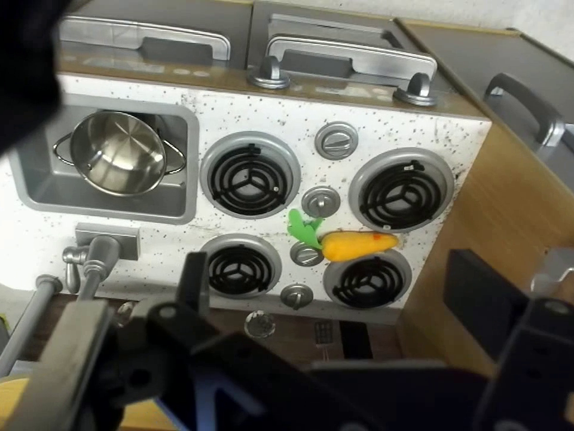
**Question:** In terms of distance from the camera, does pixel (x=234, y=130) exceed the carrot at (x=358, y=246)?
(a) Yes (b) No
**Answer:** b

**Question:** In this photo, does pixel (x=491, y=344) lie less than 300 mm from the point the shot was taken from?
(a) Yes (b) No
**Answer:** a

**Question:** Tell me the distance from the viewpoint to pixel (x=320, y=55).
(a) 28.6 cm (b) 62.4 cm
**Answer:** b

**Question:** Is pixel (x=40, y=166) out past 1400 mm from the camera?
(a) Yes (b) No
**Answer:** b

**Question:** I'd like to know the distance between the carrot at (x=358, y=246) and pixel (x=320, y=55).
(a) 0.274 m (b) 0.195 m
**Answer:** a

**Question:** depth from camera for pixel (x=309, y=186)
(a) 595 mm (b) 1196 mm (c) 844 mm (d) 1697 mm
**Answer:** a

